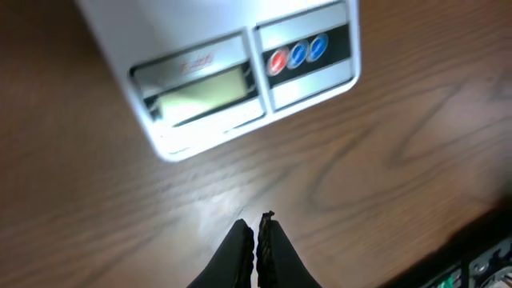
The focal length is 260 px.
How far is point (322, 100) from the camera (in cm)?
18.8
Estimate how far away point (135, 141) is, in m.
0.167
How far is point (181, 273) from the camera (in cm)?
20.6
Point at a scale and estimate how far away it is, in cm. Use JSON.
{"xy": [222, 64], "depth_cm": 15.1}
